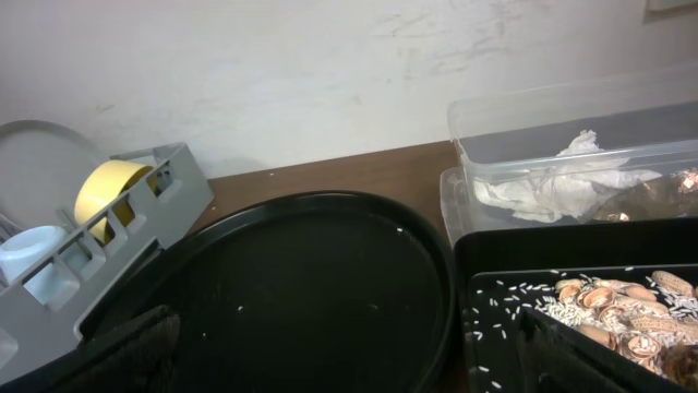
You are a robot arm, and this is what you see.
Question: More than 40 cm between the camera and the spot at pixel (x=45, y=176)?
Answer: Yes.

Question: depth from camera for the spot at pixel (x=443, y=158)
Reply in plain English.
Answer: Around 54.9 cm.

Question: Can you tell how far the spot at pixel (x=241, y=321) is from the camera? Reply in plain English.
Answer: 34.0 cm or so.

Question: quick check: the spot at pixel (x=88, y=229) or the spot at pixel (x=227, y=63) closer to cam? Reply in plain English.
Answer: The spot at pixel (x=88, y=229), it seems.

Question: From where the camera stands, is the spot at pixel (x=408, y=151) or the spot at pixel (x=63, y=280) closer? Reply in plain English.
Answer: the spot at pixel (x=63, y=280)

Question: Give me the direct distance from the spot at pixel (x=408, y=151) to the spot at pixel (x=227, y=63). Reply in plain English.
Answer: Best guess: 33.4 cm.

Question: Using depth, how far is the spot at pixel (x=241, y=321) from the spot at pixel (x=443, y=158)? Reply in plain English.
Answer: Roughly 37.3 cm in a straight line.

